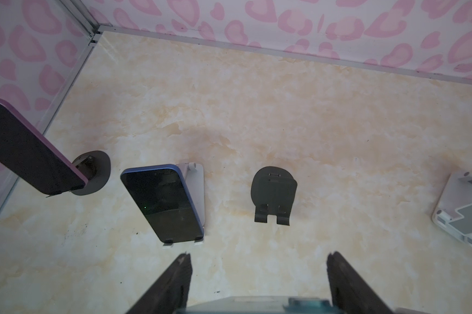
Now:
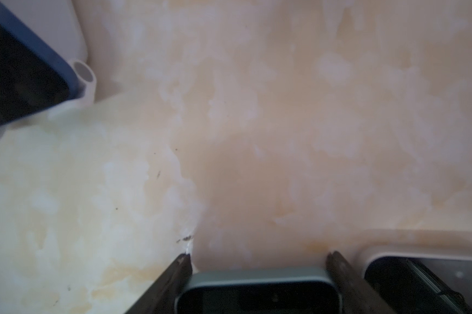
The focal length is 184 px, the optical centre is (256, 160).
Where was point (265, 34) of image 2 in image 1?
[256, 229]
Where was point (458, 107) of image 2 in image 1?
[306, 264]
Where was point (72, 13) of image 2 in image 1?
[204, 211]
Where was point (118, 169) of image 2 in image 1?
[202, 260]
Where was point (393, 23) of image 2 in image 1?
[290, 235]
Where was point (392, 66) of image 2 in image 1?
[289, 247]
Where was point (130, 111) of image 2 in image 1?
[211, 242]
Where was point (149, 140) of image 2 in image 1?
[214, 253]
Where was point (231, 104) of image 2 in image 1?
[242, 247]
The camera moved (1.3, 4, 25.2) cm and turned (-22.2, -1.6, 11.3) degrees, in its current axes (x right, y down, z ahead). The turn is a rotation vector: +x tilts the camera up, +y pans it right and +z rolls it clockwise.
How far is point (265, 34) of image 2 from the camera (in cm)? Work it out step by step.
In image 1: (256, 229)
Lens distortion: small, but non-square pixels can throw off triangulation
Depth by eye ≈ 9.1 cm
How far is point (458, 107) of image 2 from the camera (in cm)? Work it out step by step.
In image 1: (306, 264)
Lens distortion: small, but non-square pixels can throw off triangulation
Depth by eye ≈ 8.8 cm
